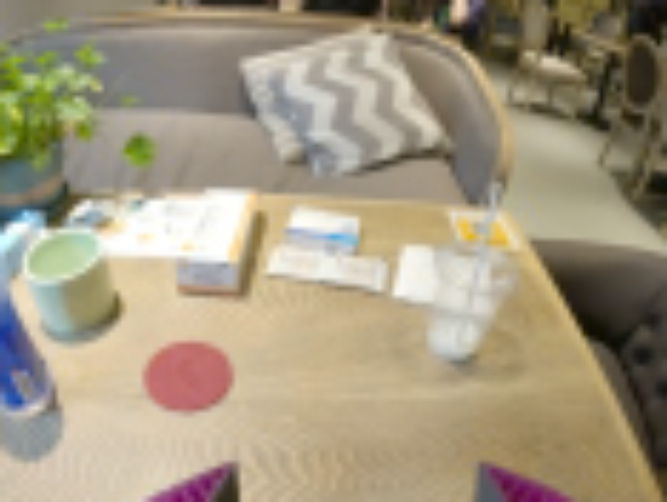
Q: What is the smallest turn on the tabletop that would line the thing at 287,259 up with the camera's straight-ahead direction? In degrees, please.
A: 88
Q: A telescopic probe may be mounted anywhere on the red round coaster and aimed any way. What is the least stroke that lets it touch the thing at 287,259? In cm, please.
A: 13.9
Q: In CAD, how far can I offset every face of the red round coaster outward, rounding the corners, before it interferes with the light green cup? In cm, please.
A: 7.9
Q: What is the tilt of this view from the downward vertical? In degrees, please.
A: 55
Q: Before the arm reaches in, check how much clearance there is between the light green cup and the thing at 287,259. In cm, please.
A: 19.3
